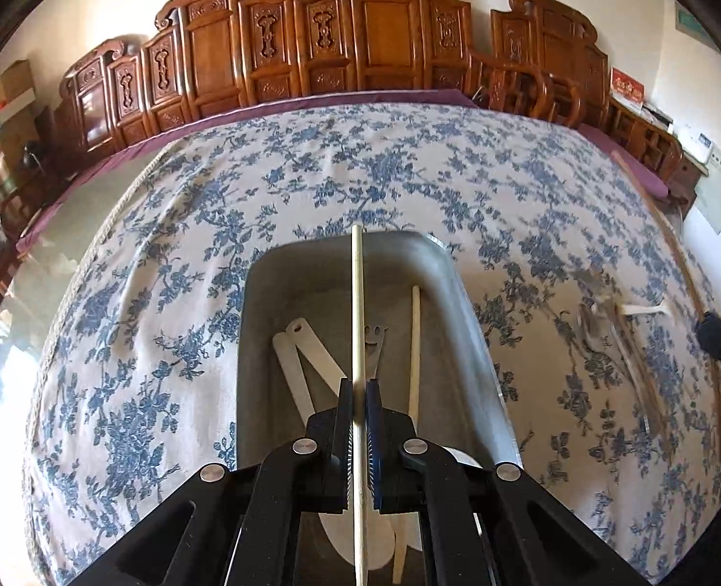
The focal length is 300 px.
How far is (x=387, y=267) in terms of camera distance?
208mm

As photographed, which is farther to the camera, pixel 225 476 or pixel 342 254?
pixel 342 254

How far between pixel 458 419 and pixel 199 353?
0.186 meters

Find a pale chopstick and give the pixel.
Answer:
(358, 324)

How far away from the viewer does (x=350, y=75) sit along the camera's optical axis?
0.957 m

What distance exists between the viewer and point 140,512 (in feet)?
0.382

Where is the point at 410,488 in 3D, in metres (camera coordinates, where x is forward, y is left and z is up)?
(0.065, -0.013, -0.050)

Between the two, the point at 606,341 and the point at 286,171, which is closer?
the point at 606,341

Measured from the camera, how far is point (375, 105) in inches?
20.48

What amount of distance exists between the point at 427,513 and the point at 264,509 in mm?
38

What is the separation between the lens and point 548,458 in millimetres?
142

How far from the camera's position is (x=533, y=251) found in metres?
0.253

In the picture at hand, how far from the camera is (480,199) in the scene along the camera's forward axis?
0.996ft

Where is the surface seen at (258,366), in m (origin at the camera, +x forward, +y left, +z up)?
(0.158, 0.058, -0.041)

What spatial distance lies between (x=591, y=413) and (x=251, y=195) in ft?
1.281

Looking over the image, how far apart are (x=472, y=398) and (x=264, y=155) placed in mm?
402

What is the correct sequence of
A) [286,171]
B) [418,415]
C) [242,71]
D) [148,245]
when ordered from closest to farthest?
[418,415], [148,245], [286,171], [242,71]

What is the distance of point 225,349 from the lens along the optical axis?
0.198 m

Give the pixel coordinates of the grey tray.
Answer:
(462, 324)
